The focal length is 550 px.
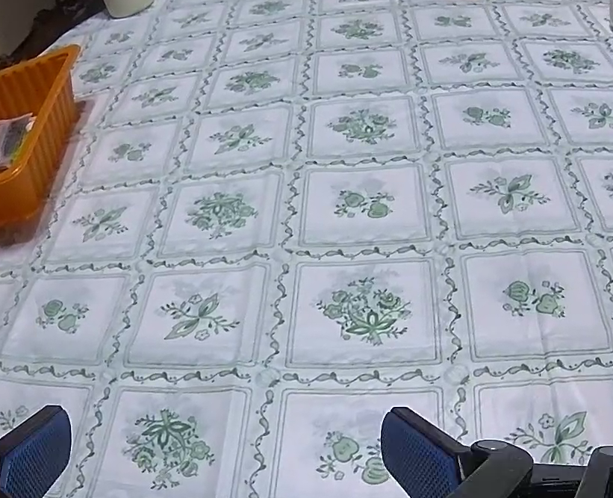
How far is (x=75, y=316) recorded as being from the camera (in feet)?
1.152

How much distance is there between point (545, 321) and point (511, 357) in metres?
0.031

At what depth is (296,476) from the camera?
259mm

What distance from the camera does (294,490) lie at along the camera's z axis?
0.255 metres

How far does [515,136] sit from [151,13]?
52.3cm

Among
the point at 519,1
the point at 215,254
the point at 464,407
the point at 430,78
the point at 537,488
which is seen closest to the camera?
the point at 537,488

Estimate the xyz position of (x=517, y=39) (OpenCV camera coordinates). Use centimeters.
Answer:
(21.1, -20.5, 49.5)

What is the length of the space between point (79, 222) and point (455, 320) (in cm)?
29.4

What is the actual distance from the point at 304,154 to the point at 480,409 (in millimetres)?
236

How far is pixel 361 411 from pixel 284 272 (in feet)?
0.347

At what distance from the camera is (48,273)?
0.385 m

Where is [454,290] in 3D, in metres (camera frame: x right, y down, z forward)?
(0.086, 0.023, 0.317)

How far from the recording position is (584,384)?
10.35 inches

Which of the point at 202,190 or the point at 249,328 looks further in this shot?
the point at 202,190

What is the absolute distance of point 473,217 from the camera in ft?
1.157

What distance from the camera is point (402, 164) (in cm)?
39.8

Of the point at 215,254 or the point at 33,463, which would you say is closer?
the point at 33,463

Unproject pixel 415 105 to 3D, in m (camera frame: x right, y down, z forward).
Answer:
(0.091, -0.117, 0.443)

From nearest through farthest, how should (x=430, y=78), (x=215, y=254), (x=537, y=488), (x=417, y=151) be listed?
(x=537, y=488), (x=215, y=254), (x=417, y=151), (x=430, y=78)

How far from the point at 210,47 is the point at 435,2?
25.5 centimetres

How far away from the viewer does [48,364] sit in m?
0.328

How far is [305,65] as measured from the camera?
1.688ft
